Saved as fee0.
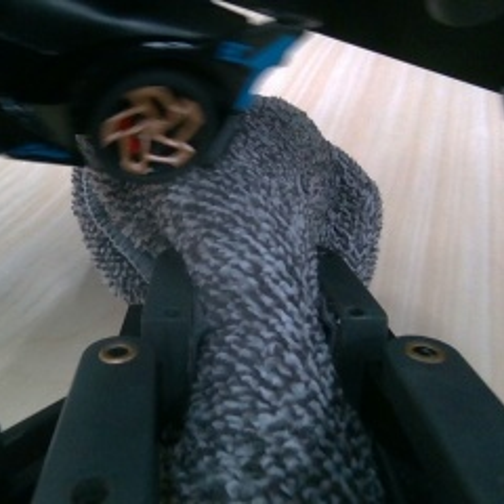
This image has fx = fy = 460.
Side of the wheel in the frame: left.
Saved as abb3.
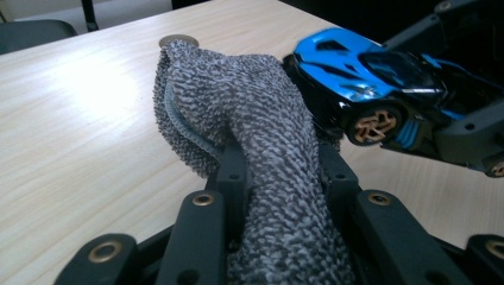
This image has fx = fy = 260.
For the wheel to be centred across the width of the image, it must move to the left.
